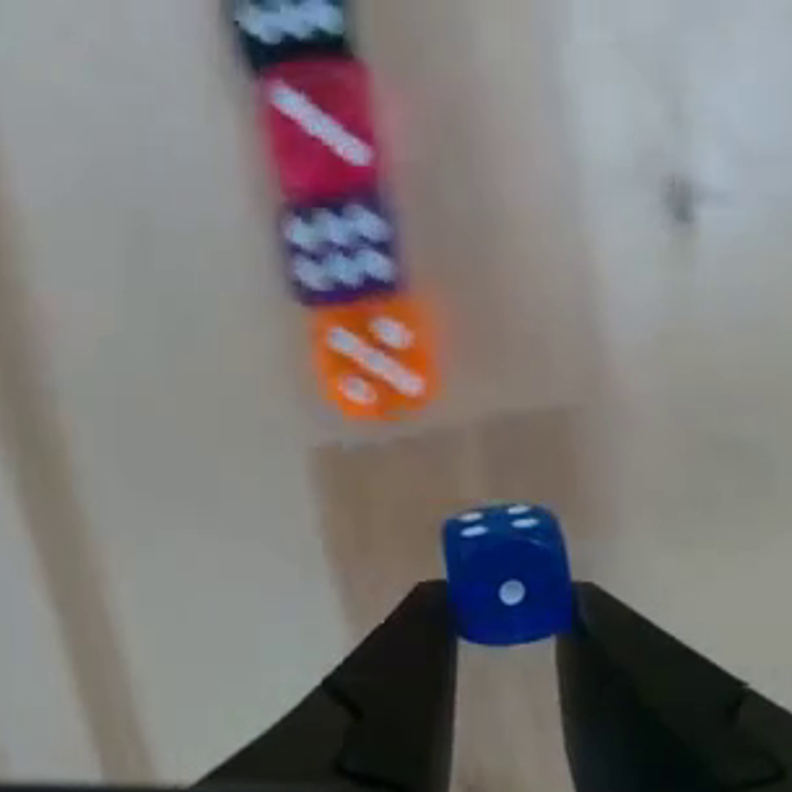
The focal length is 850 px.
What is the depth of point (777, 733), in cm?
6.6
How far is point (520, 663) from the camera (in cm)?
13.1
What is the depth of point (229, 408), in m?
0.121
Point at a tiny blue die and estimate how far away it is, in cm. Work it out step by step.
Pixel: (507, 569)
Endpoints: (501, 506), (514, 643)
Apparent size = √((514 − 501)² + (643 − 506)²) = 138 px
Physical size ≈ 1.6 cm
Distance = focal length × physical size ÷ apparent size = 850 × 1.6 ÷ 138 = 9.9 cm
